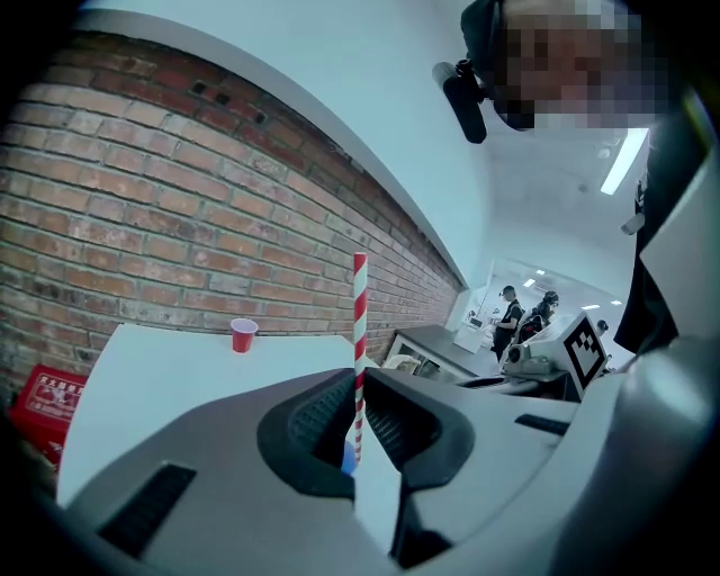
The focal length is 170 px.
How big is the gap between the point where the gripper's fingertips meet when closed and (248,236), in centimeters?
50.1

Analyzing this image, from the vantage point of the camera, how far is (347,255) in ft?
2.37

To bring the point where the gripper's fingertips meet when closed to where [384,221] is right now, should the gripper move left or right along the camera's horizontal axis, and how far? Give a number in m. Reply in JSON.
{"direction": "right", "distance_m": 0.117}

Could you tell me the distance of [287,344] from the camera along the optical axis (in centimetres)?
56.4

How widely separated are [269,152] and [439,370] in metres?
3.32

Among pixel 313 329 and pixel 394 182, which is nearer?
pixel 394 182

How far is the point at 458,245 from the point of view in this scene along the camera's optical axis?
4.458 feet

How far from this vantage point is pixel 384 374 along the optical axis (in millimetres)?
95

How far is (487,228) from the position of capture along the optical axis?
245.4 cm

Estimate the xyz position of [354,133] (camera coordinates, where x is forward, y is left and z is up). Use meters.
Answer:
(0.395, 0.012, 0.440)

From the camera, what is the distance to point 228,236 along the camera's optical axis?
1.300 feet

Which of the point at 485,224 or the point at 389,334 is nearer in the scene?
the point at 389,334

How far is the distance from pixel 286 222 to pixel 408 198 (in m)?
0.52

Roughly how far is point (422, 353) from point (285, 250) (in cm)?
113.4

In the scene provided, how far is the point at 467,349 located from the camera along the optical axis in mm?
1391

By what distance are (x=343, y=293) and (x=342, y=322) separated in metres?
0.16

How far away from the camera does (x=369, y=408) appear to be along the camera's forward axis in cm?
9.6

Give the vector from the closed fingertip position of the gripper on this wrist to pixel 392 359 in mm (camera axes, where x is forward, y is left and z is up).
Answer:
(793, -177, -362)

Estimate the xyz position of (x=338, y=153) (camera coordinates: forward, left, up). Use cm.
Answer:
(52.6, 7.6, 48.0)

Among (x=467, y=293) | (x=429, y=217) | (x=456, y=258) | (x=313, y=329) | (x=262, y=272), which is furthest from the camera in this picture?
(x=467, y=293)

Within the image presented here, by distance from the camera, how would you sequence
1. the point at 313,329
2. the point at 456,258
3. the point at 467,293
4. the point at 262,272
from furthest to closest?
the point at 467,293 → the point at 456,258 → the point at 313,329 → the point at 262,272

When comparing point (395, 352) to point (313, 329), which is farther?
point (395, 352)

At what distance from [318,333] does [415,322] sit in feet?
3.70

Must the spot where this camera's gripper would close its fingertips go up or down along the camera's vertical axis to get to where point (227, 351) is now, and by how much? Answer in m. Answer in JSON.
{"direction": "down", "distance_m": 0.133}

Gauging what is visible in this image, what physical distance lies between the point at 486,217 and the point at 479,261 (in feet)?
2.62

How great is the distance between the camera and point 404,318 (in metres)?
1.37

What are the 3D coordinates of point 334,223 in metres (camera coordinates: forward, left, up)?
(0.626, 0.093, 0.238)
